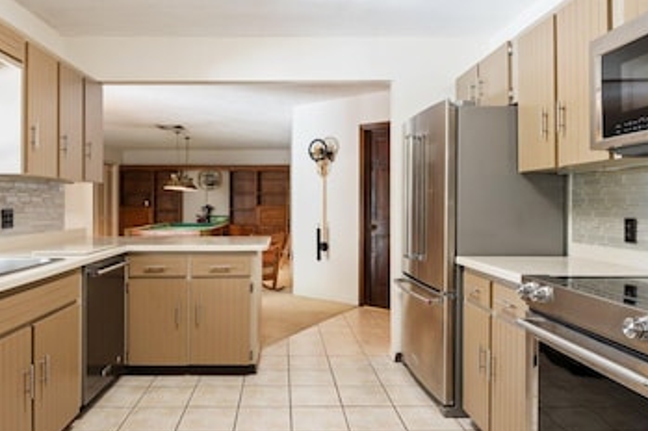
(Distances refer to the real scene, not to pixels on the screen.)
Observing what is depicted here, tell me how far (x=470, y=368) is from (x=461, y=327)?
0.22m

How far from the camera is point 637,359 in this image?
4.80 feet

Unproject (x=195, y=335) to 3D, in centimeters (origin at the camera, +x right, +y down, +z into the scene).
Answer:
(-87, 80, 360)

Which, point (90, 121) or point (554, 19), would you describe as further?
point (90, 121)

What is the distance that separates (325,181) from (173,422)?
426 cm

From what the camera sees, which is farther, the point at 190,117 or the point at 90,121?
the point at 190,117

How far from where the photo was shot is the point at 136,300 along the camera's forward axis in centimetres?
355

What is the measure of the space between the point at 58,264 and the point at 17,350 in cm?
47

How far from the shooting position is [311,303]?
6.53 m

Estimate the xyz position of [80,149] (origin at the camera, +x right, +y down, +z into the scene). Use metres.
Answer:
(-1.67, -0.45, 3.59)

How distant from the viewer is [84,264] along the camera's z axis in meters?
2.82

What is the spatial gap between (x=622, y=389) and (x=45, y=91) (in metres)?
3.10

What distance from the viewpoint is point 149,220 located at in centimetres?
1113

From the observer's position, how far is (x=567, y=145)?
8.00 feet

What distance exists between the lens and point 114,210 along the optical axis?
10.8m

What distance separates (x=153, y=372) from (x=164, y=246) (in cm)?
87

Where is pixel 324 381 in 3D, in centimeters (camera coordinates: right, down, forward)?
(-1, 109, 359)

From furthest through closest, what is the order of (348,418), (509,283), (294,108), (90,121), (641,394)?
1. (294,108)
2. (90,121)
3. (348,418)
4. (509,283)
5. (641,394)

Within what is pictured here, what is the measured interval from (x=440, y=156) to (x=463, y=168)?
14 cm

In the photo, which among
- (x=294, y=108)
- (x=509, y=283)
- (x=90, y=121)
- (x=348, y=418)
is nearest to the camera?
(x=509, y=283)

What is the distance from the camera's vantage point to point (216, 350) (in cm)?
361

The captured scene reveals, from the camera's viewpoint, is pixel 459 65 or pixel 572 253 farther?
pixel 459 65

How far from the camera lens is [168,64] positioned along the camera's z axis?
3900 mm
